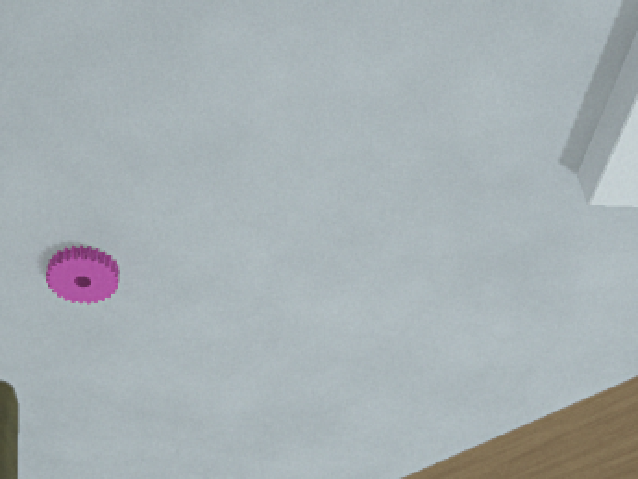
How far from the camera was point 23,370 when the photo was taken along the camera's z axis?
53.7 centimetres

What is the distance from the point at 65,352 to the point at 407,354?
192 mm

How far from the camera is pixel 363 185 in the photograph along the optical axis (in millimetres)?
453

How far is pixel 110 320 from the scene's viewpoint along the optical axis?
0.511 meters

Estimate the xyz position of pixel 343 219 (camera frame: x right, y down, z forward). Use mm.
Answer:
(11, -10, 468)

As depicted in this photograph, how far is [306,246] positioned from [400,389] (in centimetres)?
13.9

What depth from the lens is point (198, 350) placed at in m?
0.535

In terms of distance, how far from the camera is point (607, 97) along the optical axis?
42.6 centimetres

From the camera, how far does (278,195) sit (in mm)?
453

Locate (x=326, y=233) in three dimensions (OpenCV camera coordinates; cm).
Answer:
(0.3, -0.3, 47.5)

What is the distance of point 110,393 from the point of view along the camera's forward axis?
55.8 cm

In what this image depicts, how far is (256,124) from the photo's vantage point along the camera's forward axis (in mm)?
422
